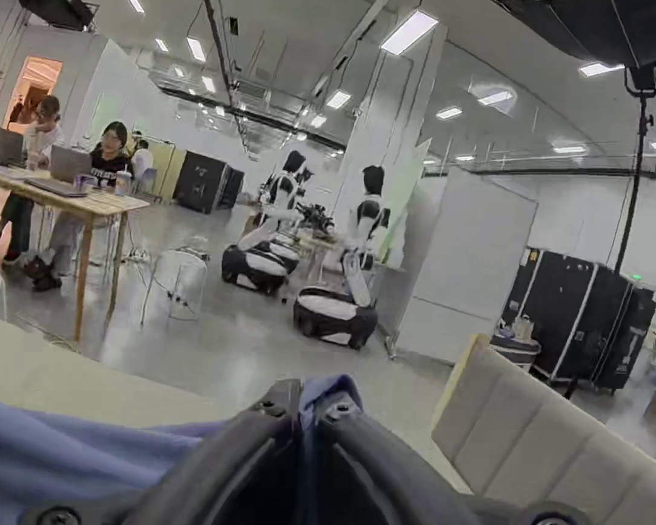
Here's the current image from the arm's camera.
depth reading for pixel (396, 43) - 3.76 metres
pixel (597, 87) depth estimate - 4.71 metres
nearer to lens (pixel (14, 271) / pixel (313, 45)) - Pixel (14, 271)
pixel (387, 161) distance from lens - 5.70 metres
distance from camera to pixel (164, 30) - 6.68 metres
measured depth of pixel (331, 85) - 7.60 metres
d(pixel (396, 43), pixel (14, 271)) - 4.70 metres
